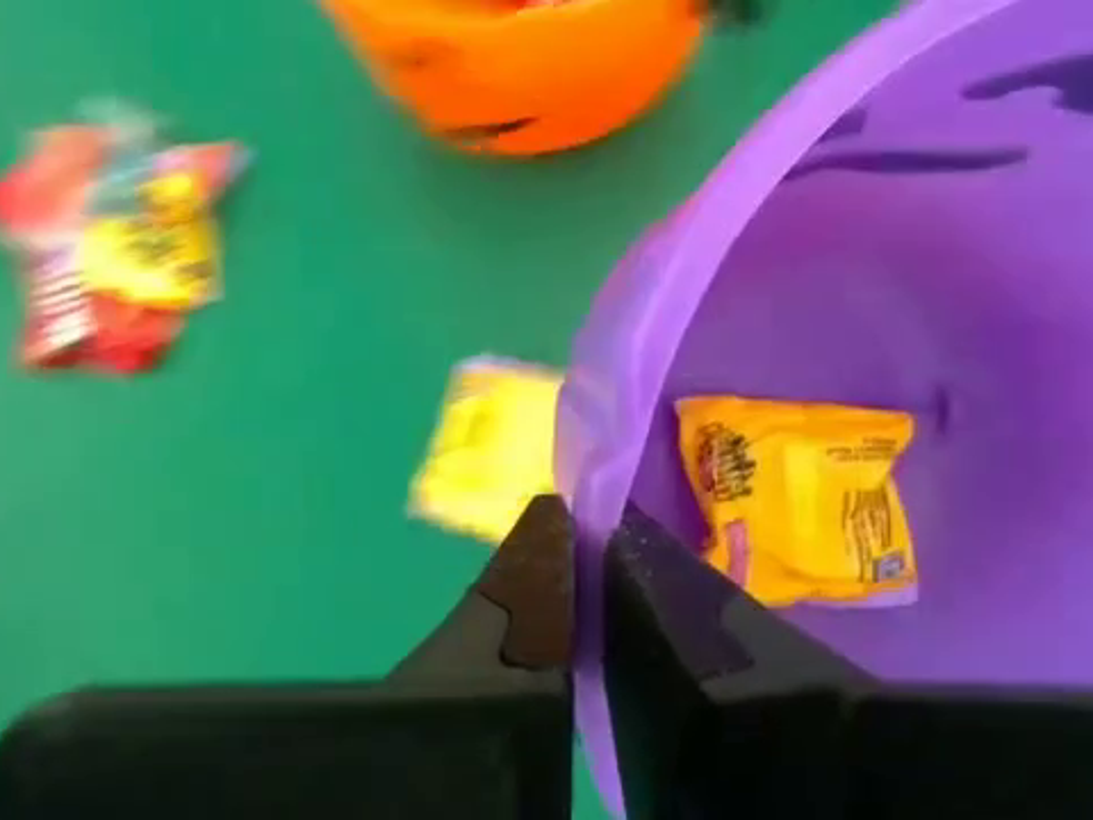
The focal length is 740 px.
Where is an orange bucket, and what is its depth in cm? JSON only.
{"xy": [520, 80], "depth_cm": 25.7}
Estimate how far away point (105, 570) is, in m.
0.352
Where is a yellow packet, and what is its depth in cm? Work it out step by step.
Position in the image: (483, 474)
Edge pixels: (466, 533), (523, 365)
Span in the image = sqrt((523 - 466)**2 + (533 - 365)**2) = 177 px
True span ~ 8.1 cm
Distance = focal length * true span / span in the image = 740 * 8.1 / 177 = 33.9 cm
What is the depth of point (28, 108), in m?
0.384
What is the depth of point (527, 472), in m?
0.329
